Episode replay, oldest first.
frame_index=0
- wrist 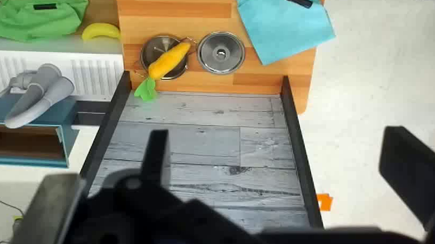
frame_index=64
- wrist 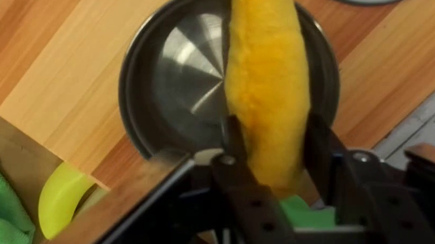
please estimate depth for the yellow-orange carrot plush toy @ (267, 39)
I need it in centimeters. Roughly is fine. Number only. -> 15
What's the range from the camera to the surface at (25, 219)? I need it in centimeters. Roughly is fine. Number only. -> 32
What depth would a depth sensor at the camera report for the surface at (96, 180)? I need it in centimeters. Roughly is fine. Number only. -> 22
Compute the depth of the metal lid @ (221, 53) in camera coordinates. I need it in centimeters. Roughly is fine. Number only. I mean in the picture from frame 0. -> 78
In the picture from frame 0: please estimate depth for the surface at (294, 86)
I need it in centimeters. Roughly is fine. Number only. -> 82
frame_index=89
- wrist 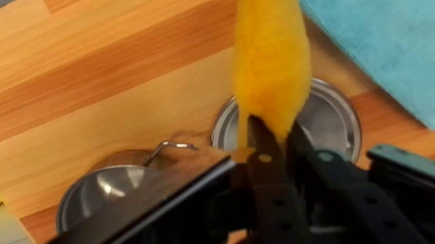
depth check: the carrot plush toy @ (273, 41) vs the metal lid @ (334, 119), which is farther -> metal lid
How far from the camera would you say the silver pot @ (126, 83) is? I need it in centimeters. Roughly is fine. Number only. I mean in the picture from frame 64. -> 18
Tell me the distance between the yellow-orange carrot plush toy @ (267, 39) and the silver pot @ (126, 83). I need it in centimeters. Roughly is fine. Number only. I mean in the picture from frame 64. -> 7
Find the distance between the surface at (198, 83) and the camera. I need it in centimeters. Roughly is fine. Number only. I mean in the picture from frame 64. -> 20
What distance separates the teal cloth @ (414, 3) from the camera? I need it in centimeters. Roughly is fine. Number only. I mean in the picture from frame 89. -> 20
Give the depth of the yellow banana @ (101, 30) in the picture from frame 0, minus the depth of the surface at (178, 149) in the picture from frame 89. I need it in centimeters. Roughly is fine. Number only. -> 60
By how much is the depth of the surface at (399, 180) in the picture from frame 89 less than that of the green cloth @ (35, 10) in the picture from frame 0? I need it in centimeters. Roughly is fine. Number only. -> 72
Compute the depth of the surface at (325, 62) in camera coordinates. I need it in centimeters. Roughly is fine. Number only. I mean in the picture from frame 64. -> 19
